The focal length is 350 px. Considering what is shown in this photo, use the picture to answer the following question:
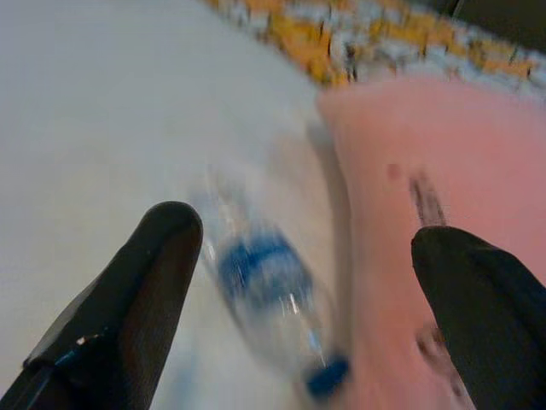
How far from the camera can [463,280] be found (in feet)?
0.256

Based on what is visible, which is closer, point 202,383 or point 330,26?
point 202,383

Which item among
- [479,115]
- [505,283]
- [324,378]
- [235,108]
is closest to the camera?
[505,283]

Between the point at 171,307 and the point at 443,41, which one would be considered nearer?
the point at 171,307

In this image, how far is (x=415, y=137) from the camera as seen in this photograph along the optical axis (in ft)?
0.863

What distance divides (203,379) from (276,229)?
0.145 metres

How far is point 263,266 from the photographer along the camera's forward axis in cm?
24.0

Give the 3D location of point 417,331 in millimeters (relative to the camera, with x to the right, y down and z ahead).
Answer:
(74, 66, 182)

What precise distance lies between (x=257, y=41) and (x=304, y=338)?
591mm

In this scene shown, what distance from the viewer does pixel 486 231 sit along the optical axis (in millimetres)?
197

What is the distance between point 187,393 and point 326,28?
73.3 centimetres

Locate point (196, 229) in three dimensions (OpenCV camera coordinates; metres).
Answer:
(-0.022, 0.007, 0.097)

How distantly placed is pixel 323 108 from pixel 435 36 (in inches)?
24.90

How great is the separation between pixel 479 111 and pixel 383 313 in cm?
18.4

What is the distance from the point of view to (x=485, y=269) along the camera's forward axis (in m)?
0.073

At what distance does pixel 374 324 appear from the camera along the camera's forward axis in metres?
0.204

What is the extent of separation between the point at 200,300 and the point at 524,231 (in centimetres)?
21.5

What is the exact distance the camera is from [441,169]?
0.232 meters

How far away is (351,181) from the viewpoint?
299 mm

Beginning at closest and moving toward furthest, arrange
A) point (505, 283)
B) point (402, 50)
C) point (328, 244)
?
point (505, 283), point (328, 244), point (402, 50)

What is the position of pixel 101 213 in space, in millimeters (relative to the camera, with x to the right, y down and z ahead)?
(-153, 7, 303)

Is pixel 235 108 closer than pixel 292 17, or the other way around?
pixel 235 108

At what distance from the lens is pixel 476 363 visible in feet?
0.242
